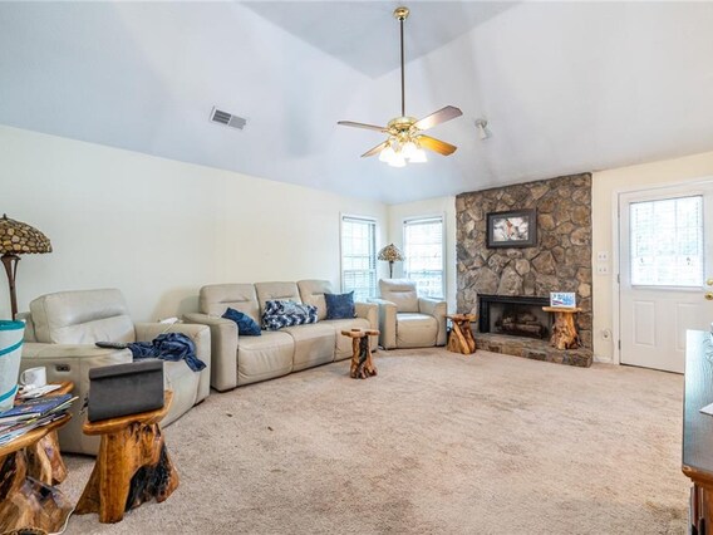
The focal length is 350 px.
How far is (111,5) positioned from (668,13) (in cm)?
399

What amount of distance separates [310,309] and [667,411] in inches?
137

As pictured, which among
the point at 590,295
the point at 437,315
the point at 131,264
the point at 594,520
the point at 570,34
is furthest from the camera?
the point at 437,315

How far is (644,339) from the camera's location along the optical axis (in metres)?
3.89

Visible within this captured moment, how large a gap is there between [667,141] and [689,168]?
16.8 inches

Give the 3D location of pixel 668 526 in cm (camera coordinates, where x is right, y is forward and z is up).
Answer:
(138, 152, -114)

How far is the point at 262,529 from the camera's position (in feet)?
5.13

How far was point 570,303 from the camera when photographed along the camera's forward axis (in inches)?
169

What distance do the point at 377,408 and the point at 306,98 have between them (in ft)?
10.1

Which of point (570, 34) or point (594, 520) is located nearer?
point (594, 520)

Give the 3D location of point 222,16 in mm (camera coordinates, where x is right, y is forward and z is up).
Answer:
(-1026, 2703, 1922)

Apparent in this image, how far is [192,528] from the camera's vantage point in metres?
1.58

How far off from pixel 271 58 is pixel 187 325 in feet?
8.08

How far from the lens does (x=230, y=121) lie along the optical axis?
3.65 meters

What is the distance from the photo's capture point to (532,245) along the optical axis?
4.67 meters

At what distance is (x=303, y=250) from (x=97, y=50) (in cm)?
305

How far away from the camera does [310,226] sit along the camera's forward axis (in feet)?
17.1

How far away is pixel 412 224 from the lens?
6.10 meters

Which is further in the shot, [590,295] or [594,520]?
[590,295]

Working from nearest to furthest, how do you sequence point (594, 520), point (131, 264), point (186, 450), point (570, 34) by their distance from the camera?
point (594, 520) < point (186, 450) < point (570, 34) < point (131, 264)

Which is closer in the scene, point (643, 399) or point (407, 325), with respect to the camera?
point (643, 399)

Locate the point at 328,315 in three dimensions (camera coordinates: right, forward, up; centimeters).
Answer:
(-38, 469, -65)

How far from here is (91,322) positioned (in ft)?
9.41
